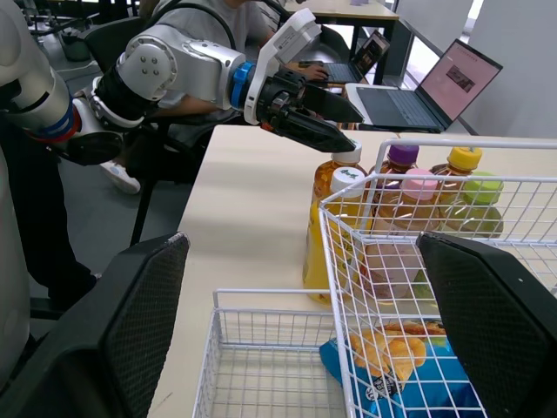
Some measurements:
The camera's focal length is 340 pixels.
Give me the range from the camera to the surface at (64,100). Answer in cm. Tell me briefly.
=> The depth is 34.5 centimeters.
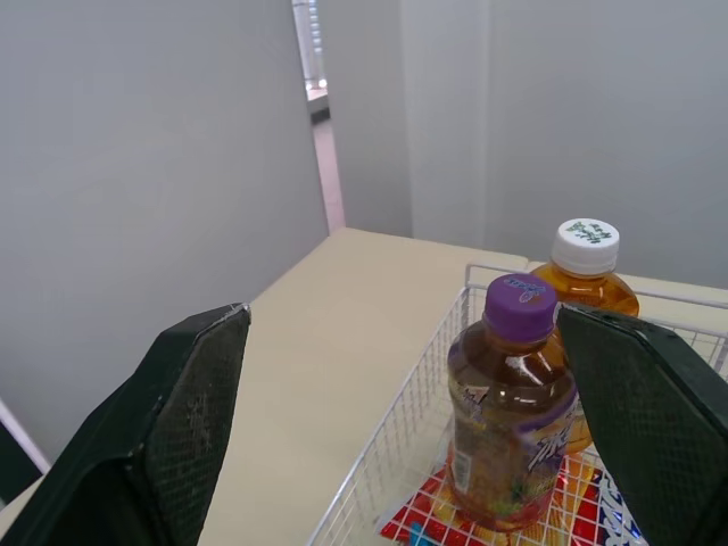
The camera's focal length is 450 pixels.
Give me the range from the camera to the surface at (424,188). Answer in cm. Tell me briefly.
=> The depth is 93.6 centimeters.
